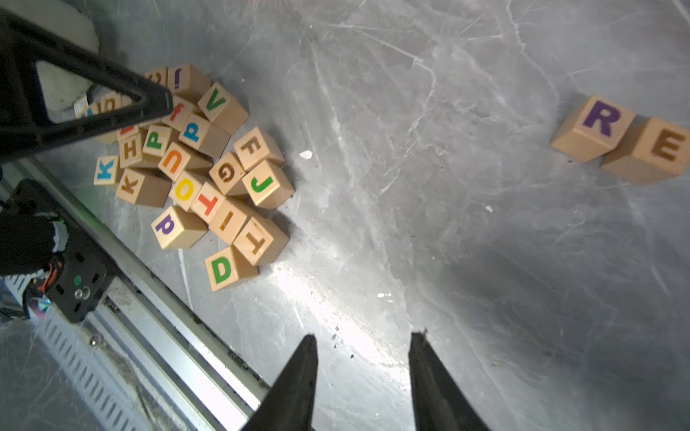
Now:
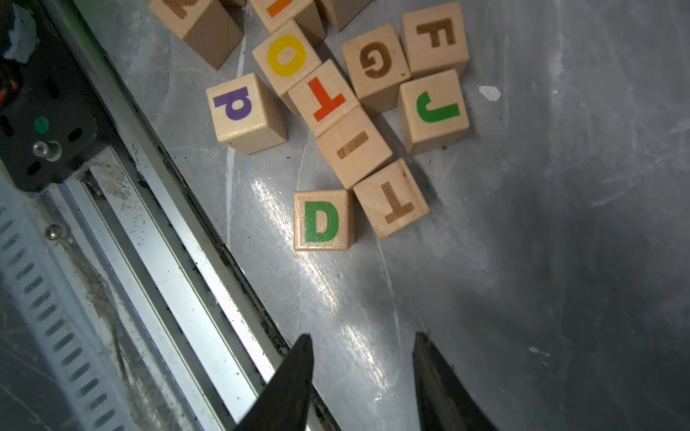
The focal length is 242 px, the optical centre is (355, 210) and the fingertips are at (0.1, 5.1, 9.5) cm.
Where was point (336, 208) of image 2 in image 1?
[227, 258]
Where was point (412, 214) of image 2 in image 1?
[265, 244]
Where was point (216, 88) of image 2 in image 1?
[155, 221]
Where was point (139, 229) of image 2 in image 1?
[140, 319]
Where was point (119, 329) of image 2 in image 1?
[140, 387]
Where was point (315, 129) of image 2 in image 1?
[207, 220]
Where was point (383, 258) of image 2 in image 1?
[277, 275]
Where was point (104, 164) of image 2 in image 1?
[114, 288]
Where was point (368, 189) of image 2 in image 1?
[240, 240]
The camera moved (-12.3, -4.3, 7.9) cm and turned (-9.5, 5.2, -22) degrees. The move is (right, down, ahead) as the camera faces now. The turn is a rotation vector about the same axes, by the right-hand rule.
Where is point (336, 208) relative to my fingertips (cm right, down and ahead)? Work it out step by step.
In image 1: (227, 258)
Lens distortion: small
Without the rotation = (227, 258) rotated by (9.5, -5.2, 22) degrees = (197, 162)
Parallax in x = 197 − 336 = -139 px
Pixels from centre = 197 − 355 = -158 px
Depth = (focal length × move right − pixels from centre × move ahead) / parallax = (242 × (-12.3) − (-158) × 7.9) / (-139) = (-2976.6 − (-1248.2)) / (-139) = -1728.4 / (-139) = 12.4 cm
Right of the camera = (x − centre x) × depth / focal length = (336 − 355) × 12.4 / 242 = -1.0 cm
Down from the camera = (y − centre y) × depth / focal length = (208 − 210) × 12.4 / 242 = -0.1 cm
From the fingertips = (right, down, depth) − fingertips = (-1.0, -0.1, 12.4) − (0.1, 5.1, 9.5) = (-1.1, -5.2, 2.9) cm
Is that point where the fingertips would close? no
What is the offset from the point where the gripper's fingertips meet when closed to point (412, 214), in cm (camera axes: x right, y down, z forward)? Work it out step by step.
In image 1: (265, 244)
Lens distortion: small
Without the rotation = (265, 244) rotated by (9.5, -5.2, 22) degrees = (240, 163)
Parallax in x = 240 − 412 = -172 px
Pixels from centre = 240 − 355 = -115 px
Depth = (focal length × move right − pixels from centre × move ahead) / parallax = (242 × (-12.3) − (-115) × 7.9) / (-172) = (-2976.6 − (-908.5)) / (-172) = -2068.1 / (-172) = 12.0 cm
Right of the camera = (x − centre x) × depth / focal length = (412 − 355) × 12.0 / 242 = 2.8 cm
Down from the camera = (y − centre y) × depth / focal length = (214 − 210) × 12.0 / 242 = 0.2 cm
From the fingertips = (right, down, depth) − fingertips = (2.8, 0.2, 12.0) − (0.1, 5.1, 9.5) = (2.7, -4.9, 2.5) cm
Is that point where the fingertips would close? no
